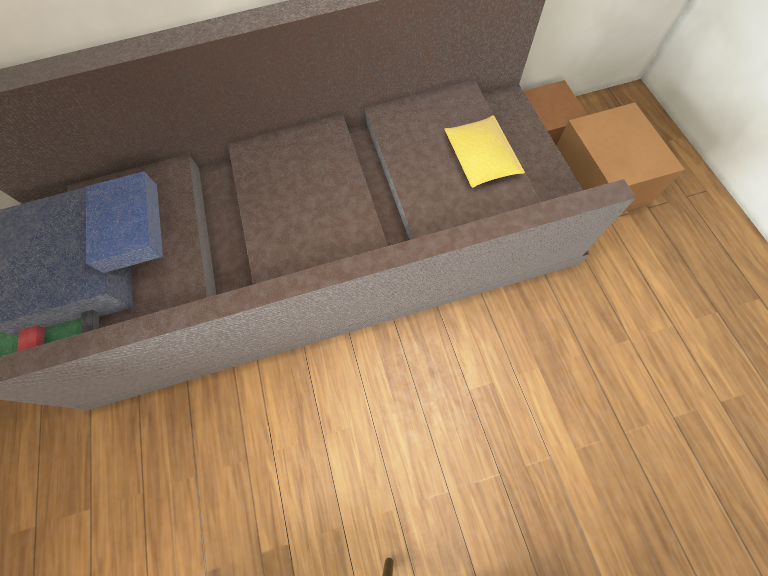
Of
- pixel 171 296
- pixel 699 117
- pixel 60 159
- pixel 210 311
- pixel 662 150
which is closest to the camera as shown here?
pixel 210 311

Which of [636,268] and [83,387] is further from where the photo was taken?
[636,268]

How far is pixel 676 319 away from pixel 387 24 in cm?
224.8

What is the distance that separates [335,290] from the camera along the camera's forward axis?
68.38 inches

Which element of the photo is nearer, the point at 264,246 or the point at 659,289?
the point at 264,246

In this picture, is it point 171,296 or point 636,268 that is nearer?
point 171,296

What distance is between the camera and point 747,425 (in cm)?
205.0

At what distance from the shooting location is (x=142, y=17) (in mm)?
1709

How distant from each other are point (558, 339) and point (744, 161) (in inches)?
64.92

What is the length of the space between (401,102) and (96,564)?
288.9 cm

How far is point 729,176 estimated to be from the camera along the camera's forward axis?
8.365ft

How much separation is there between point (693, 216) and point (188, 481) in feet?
11.202

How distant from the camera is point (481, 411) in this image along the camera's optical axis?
2.140m

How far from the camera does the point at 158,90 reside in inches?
70.53

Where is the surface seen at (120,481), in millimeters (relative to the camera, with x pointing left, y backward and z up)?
(1410, -2093, -1035)

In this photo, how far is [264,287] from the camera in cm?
169.2

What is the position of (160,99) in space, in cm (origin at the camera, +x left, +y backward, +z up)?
(104.7, -183.2, 88.3)

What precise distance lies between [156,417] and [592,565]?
2375mm

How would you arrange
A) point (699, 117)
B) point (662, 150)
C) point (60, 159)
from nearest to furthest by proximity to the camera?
point (60, 159) → point (662, 150) → point (699, 117)

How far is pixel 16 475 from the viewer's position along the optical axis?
213.0 centimetres

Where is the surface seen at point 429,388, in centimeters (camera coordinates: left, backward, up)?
(-25.6, -219.9, -56.5)

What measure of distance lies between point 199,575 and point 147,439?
2.439 ft

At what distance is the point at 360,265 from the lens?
1710 mm
